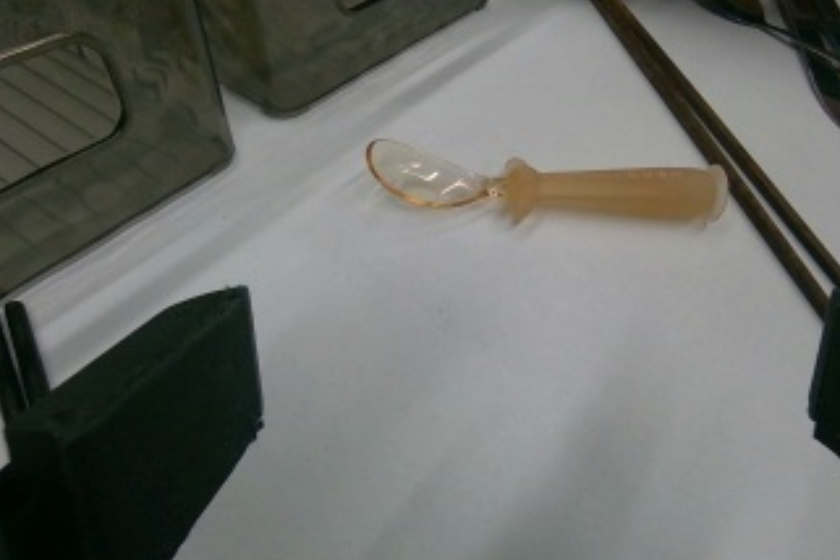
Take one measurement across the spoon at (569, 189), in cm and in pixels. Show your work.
True size: about 13.3 cm
Opposite edges: (373, 174), (725, 202)
Apparent size = sqrt((725 - 373)^2 + (202 - 174)^2) = 353 px
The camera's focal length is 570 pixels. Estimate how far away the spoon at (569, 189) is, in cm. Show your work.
Distance from the camera = focal length * true size / apparent size = 570 * 13.3 / 353 = 21.5 cm
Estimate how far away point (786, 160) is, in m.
0.250
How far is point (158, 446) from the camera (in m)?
0.065
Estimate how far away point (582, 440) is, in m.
0.155
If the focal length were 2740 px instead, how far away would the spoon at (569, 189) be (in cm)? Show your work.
Distance from the camera = focal length * true size / apparent size = 2740 * 13.3 / 353 = 103.2 cm
